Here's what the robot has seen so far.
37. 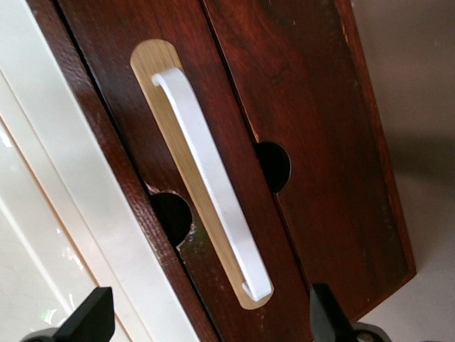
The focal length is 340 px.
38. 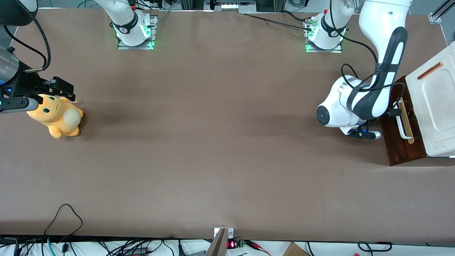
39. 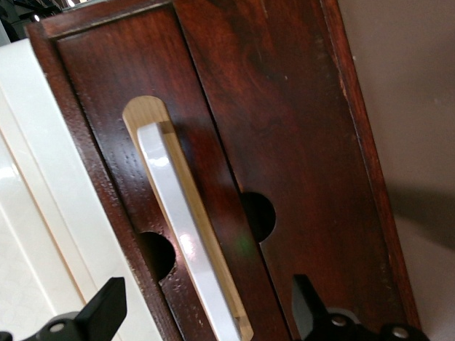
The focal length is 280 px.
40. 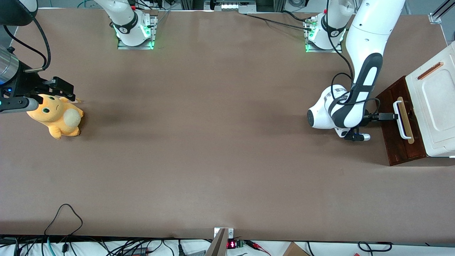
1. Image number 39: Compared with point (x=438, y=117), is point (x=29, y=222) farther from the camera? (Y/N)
Y
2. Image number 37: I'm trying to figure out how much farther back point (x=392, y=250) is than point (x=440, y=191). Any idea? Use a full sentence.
Compared with point (x=440, y=191), point (x=392, y=250) is farther from the lens by 4.9 centimeters.
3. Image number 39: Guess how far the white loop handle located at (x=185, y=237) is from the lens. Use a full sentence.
The white loop handle located at (x=185, y=237) lies at roughly 17.8 centimeters from the camera.
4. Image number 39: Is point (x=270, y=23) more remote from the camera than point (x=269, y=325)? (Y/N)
N
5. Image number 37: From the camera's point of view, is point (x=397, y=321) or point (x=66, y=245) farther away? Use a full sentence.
Between point (x=66, y=245) and point (x=397, y=321), the more distant from the lens is point (x=397, y=321).
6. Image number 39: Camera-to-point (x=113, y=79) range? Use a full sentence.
The range from the camera to point (x=113, y=79) is 19.1 centimeters.
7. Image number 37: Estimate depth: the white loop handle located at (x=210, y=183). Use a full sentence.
By my estimate, the white loop handle located at (x=210, y=183) is 20.1 centimeters from the camera.
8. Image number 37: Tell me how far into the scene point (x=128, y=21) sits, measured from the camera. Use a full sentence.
From where the picture was taken, point (x=128, y=21) is about 20.1 centimeters away.
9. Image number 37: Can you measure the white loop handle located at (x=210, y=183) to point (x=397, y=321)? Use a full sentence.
Point (x=397, y=321) lies at a distance from the white loop handle located at (x=210, y=183) of about 34.8 centimeters.
